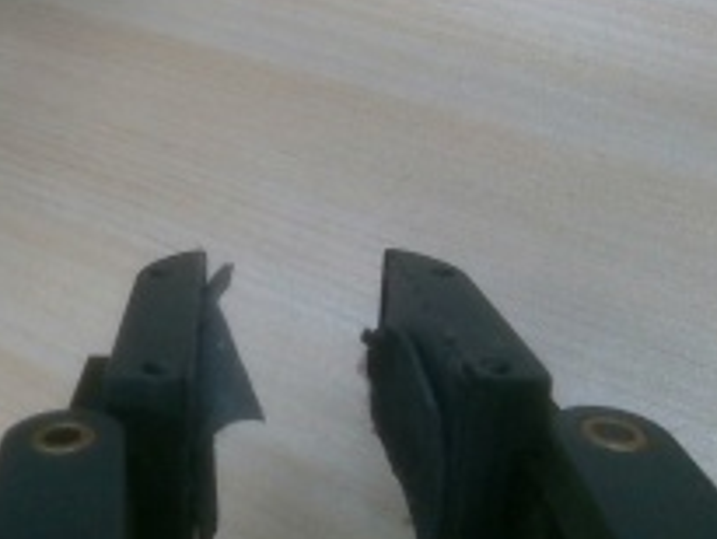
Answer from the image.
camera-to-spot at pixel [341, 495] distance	0.130 m
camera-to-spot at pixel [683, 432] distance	0.131 m
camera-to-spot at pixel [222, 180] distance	0.156 m
